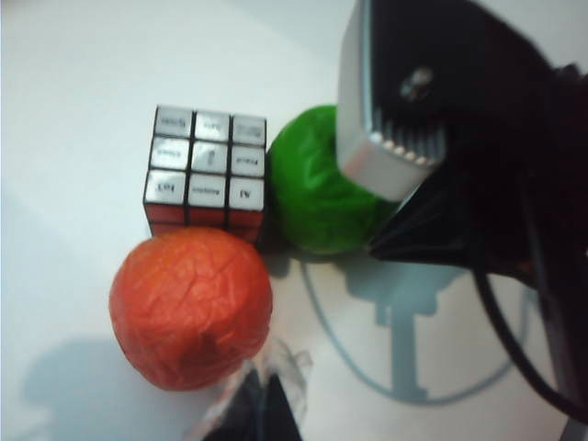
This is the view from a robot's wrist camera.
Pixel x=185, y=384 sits 17.7 cm from the camera.
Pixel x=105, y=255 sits 23.3 cm from the camera.
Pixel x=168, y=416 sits 20.8 cm from the camera.
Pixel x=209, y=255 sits 17.3 cm from the camera.
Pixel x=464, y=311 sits 26.8 cm from the camera.
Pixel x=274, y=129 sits 29.3 cm from the camera.
